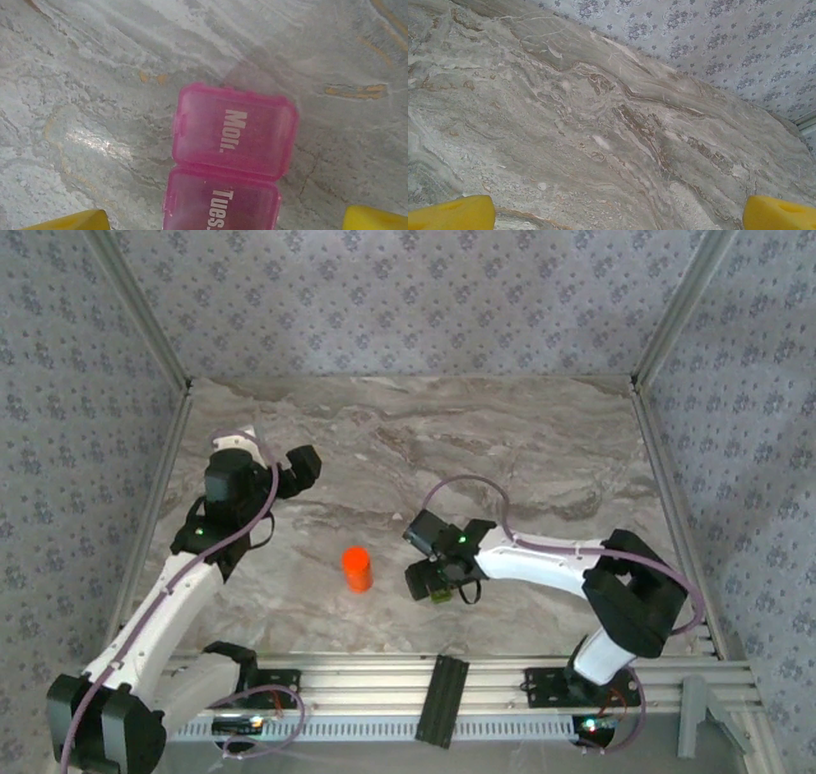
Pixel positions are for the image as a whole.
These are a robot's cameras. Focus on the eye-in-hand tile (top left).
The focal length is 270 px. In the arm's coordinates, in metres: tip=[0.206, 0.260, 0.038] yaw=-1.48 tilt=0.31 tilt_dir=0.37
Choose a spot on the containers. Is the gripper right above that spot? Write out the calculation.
Containers: pixel (232, 138)
Where the gripper would land: (226, 218)
Error right in the image ≈ 0.003 m
Error up in the image ≈ 0.028 m
Image right, in the arm's axes = (cos(yaw), sin(yaw)) = (cos(-1.48), sin(-1.48)) = (0.091, -0.996)
Image up, in the arm's axes = (-sin(yaw), cos(yaw)) = (0.996, 0.091)
Move = error right × image right + error up × image up = 0.003 × (0.091, -0.996) + 0.028 × (0.996, 0.091) = (0.028, 0.000) m
Target = tip + move = (0.206, 0.260) + (0.028, 0.000) = (0.234, 0.260) m
Length of the move = √(0.028² + 0.000²) = 0.028 m
Lined up (within 0.02 m)? 0.028 ≥ 0.02, so no
